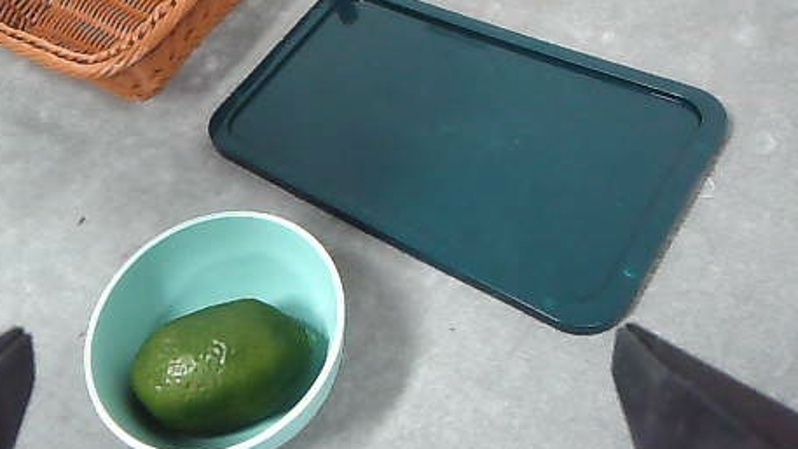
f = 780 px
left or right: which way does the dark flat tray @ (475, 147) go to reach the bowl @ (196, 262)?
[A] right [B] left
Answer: [B] left
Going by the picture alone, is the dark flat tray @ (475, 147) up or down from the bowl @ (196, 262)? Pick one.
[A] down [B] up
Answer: [B] up
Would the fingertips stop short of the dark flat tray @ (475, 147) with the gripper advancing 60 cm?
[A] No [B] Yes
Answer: [A] No
